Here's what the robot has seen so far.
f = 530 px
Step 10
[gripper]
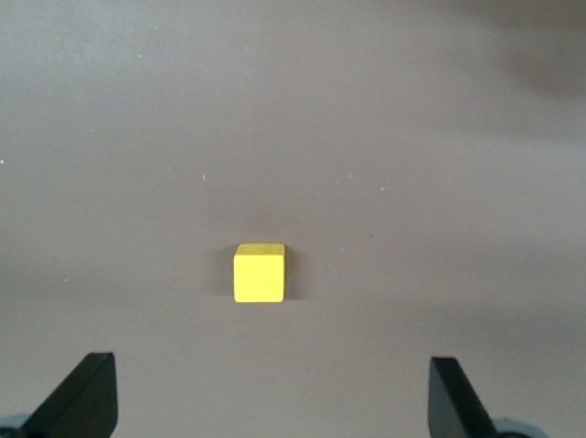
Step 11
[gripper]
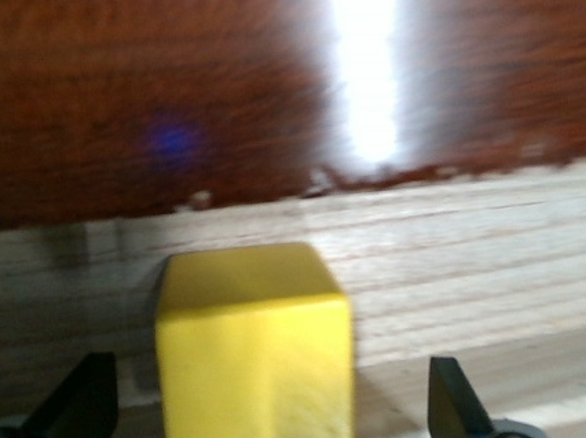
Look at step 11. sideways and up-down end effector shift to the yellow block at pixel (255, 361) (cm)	left 0.4, up 1.6
